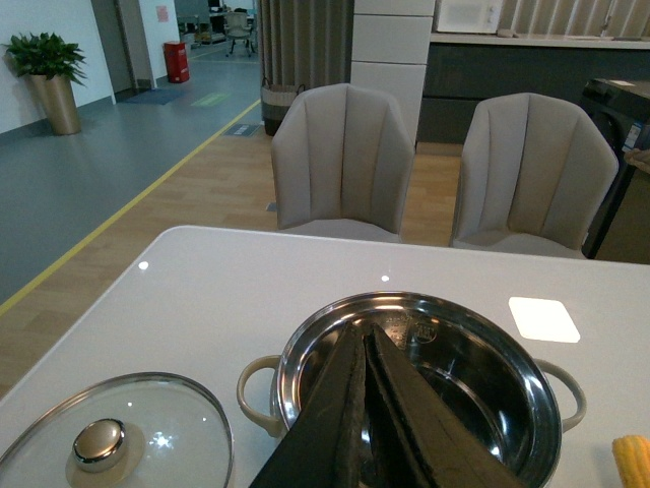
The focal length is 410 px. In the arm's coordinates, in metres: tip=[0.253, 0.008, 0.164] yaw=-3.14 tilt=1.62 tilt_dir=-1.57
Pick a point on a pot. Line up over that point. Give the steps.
Pot: pixel (514, 407)
Where the gripper would land: below the image
Error right in the image ≈ 0.175 m
Error up in the image ≈ 0.185 m
Image right, in the arm's axes = (cos(yaw), sin(yaw)) = (cos(-3.14), sin(-3.14)) = (-1.000, -0.002)
Image up, in the arm's axes = (-sin(yaw), cos(yaw)) = (0.002, -1.000)
Move = error right × image right + error up × image up = 0.175 × (-1.000, -0.002) + 0.185 × (0.002, -1.000) = (-0.175, -0.185) m
New position = tip + move = (0.253, 0.008) + (-0.175, -0.185) = (0.078, -0.177) m
Length of the move = √((-0.175)² + (-0.185)²) = 0.255 m
Already lined up (within 0.02 m)? 0.255 ≥ 0.02, so no
